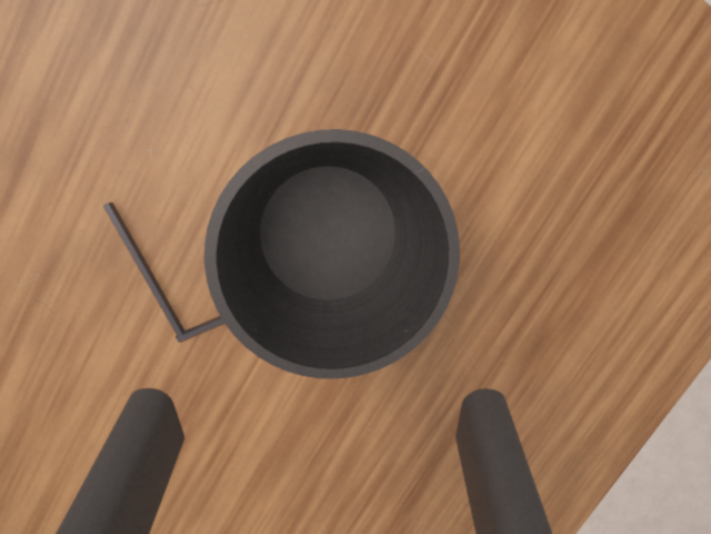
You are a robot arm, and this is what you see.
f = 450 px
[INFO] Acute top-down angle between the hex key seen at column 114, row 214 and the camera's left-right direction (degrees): 68
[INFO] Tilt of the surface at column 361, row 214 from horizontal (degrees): 0
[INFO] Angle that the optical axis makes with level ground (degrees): 75
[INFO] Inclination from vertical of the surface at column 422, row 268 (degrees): 8
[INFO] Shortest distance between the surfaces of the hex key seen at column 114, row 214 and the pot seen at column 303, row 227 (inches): 1.1
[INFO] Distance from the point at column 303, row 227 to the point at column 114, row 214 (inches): 4.0
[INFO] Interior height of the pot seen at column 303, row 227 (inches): 2.6
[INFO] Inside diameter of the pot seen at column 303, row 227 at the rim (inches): 4.0
